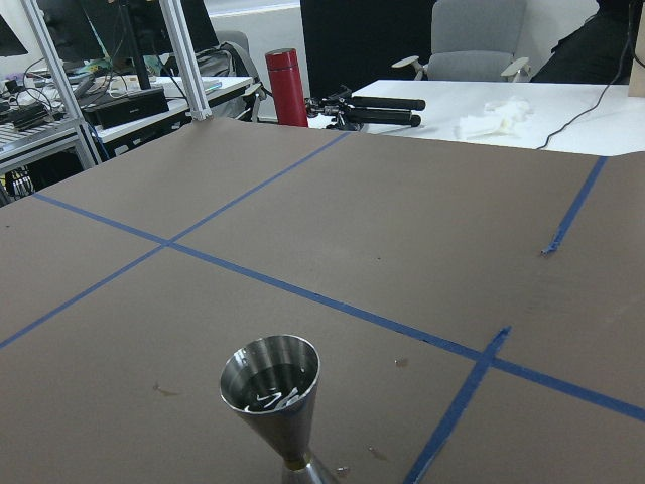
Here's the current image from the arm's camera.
For this image, determine the depth of the surface at (x=629, y=254). (Unit: inches) Digits only.

16.8

Tell me the distance from the camera to the surface at (x=358, y=370). (Unit: inches) Digits only.

14.2

Measure the surface at (x=267, y=310) to the surface at (x=629, y=254), straight line. (Unit: inches) Digits only.

13.3

Depth of the surface at (x=94, y=364) from the viewer in inches? Digits only.

16.3

